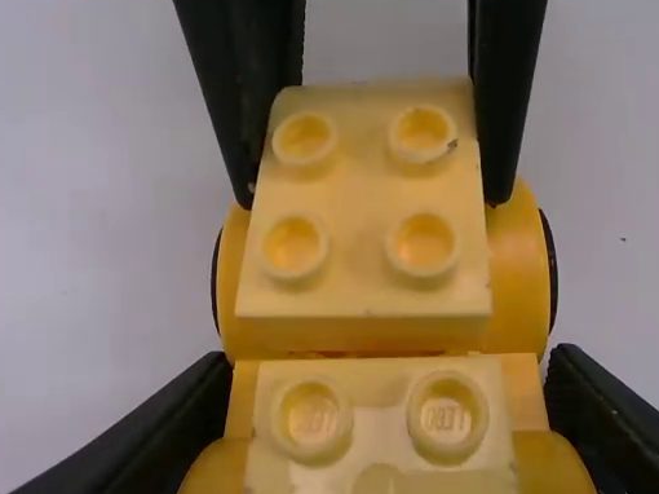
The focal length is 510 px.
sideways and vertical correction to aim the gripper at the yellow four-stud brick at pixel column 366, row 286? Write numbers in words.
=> zero centimetres to the left, three centimetres up
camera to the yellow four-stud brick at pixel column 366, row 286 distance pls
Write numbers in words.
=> seven centimetres
